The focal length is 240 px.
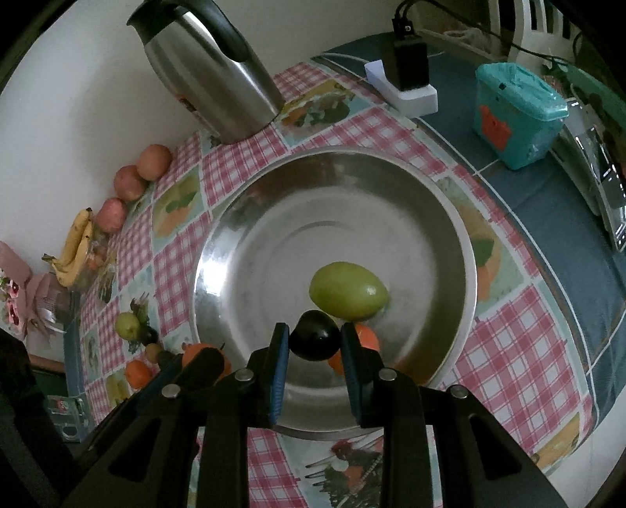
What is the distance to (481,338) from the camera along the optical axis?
0.444 feet

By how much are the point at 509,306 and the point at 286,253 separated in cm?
19.3

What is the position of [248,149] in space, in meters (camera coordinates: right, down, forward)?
(-0.084, -0.158, 0.283)

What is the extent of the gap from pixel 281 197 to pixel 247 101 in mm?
163

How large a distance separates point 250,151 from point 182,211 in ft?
0.410

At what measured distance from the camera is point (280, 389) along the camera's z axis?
0.081 m

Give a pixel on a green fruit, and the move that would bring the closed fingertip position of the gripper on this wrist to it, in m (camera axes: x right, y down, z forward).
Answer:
(348,291), offset (0.022, -0.022, 0.021)

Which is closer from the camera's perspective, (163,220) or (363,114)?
(363,114)

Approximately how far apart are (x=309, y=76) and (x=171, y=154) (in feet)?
0.994

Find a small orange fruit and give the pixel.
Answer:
[366, 338]

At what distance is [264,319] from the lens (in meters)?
0.203

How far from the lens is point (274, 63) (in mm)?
322

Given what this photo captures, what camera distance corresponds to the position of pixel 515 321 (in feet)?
0.416

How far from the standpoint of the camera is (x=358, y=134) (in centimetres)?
22.6

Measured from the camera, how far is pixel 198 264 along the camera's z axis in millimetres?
209

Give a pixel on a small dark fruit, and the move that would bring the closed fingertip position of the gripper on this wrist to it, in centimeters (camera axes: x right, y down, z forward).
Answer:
[316,341], offset (0.1, -0.2, -1.8)

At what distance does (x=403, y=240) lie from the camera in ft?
0.577

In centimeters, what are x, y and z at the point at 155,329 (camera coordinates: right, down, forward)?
(-20.2, 7.8, 25.5)

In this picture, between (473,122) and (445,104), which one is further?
(445,104)

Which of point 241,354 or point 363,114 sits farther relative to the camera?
point 363,114
